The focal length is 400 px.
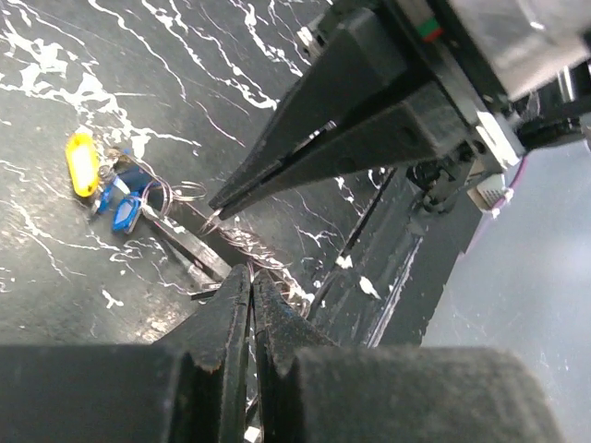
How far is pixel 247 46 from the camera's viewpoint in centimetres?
35.3

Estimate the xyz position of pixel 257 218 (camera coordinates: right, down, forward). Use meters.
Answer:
(-0.032, -0.003, 0.330)

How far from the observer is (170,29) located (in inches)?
12.39

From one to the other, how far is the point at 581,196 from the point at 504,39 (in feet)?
2.107

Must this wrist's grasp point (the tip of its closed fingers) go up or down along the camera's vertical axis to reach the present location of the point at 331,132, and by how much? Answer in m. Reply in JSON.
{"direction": "up", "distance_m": 0.054}

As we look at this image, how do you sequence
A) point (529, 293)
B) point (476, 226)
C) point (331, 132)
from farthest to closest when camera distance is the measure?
point (529, 293)
point (476, 226)
point (331, 132)

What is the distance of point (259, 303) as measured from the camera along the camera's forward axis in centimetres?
10.3

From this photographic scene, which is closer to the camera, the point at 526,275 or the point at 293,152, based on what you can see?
the point at 293,152

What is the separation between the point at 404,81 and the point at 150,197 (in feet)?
0.673

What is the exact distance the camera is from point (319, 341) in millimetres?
79

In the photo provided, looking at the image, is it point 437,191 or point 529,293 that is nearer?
point 437,191

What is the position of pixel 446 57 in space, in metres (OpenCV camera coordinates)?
(0.046, -0.050, 0.126)

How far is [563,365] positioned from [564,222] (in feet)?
0.638

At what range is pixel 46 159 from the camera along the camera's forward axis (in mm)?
251

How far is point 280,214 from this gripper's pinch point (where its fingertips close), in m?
0.196

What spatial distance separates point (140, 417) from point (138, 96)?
0.998 feet

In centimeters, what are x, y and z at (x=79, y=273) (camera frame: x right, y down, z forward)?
(-14.3, 3.4, 25.0)

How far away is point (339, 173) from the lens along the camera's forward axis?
163 millimetres

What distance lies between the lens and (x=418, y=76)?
128 mm

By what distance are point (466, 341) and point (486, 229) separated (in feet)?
0.450

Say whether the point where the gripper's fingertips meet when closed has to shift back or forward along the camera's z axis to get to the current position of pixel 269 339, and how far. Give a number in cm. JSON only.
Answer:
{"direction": "back", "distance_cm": 7.0}

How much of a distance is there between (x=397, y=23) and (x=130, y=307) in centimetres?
23.5

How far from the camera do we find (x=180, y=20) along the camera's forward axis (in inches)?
12.63

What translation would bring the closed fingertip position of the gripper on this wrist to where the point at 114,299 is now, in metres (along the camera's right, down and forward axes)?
(-0.106, 0.034, 0.112)

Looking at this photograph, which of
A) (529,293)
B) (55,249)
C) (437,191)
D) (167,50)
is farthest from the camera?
(529,293)

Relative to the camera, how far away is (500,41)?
10.9 centimetres
